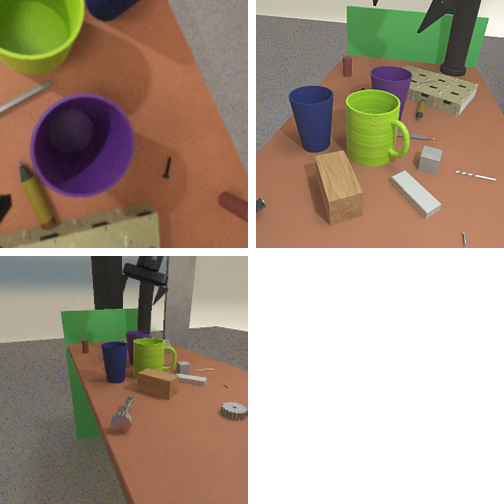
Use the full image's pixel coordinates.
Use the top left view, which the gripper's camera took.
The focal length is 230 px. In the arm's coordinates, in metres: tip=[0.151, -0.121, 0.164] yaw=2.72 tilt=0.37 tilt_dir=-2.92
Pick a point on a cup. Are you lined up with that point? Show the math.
Cup: at (82, 146)
Where the gripper would land: (74, 133)
Gap right in the image ≈ 0.010 m
Gap up in the image ≈ -0.017 m
Image right, in the arm's axes = (cos(yaw), sin(yaw)) = (cos(2.72), sin(2.72)) = (-0.912, 0.409)
Image up, in the arm's axes = (-sin(yaw), cos(yaw)) = (-0.409, -0.912)
Move = gap right × image right + gap up × image up = 0.010 × (-0.912, 0.409) + (-0.017) × (-0.409, -0.912) = (-0.002, 0.020) m
Goal = tip + move = (0.151, -0.121) + (-0.002, 0.020) = (0.149, -0.101) m
Length of the move = √((-0.002)² + 0.020²) = 0.02010 m
Lined up (within 0.02 m)? 0.02010 ≥ 0.02, so no
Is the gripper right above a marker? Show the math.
Marker: at (36, 198)
Where the gripper would land: (74, 133)
Gap right in the image ≈ -0.046 m
Gap up in the image ≈ -0.073 m
Image right, in the arm's axes = (cos(yaw), sin(yaw)) = (cos(2.72), sin(2.72)) = (-0.912, 0.409)
Image up, in the arm's axes = (-sin(yaw), cos(yaw)) = (-0.409, -0.912)
Move = gap right × image right + gap up × image up = -0.046 × (-0.912, 0.409) + (-0.073) × (-0.409, -0.912) = (0.072, 0.048) m
Goal = tip + move = (0.151, -0.121) + (0.072, 0.048) = (0.223, -0.073) m
Length of the move = √(0.072² + 0.048²) = 0.087 m
Lined up (within 0.02 m)? 0.087 ≥ 0.02, so no
